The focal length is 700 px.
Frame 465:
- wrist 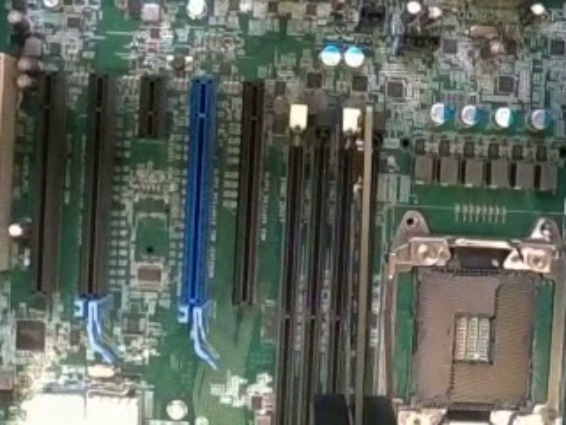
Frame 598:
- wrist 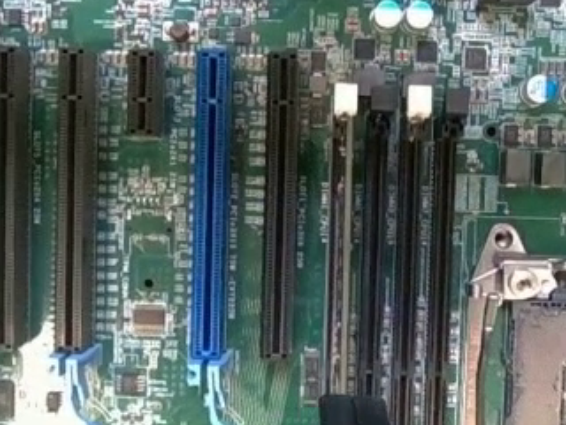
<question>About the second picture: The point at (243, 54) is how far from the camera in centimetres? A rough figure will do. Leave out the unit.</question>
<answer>21</answer>
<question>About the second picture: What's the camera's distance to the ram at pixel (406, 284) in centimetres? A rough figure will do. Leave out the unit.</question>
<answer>21</answer>
